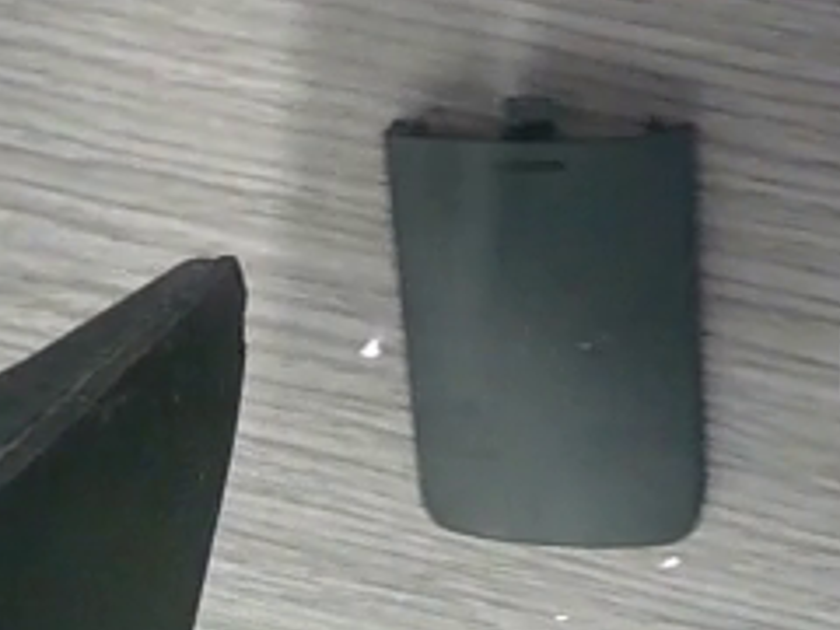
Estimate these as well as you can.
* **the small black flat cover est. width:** 4 cm
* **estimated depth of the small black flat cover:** 17 cm
